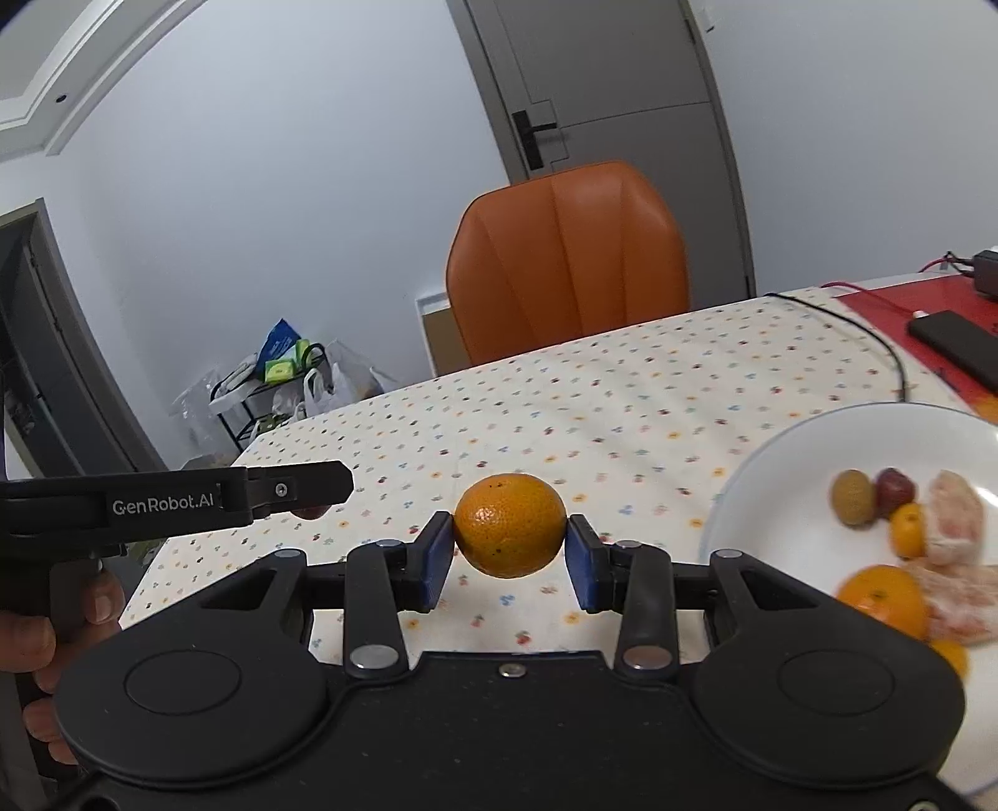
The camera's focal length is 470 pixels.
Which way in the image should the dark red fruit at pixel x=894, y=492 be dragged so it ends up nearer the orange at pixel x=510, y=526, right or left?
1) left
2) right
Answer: 1) left
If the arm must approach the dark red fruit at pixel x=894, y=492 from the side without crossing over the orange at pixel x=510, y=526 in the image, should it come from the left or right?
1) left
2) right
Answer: 2) right
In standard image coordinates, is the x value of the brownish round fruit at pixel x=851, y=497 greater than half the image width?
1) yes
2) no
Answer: 1) yes
